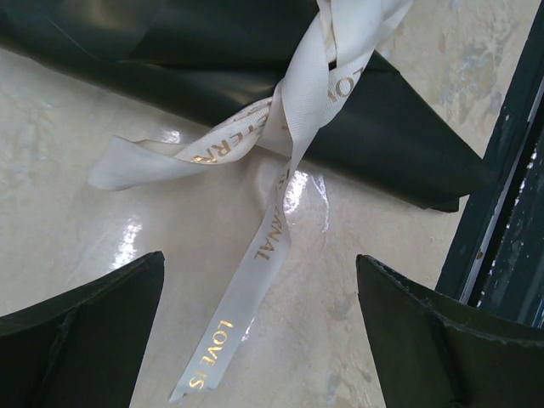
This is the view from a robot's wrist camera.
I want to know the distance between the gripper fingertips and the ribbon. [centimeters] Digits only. 12
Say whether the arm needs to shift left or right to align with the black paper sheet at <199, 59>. left
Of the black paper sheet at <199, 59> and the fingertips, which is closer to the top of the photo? the black paper sheet at <199, 59>
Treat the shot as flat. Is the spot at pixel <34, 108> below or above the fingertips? above
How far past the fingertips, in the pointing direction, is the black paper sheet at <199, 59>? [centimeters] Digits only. 7
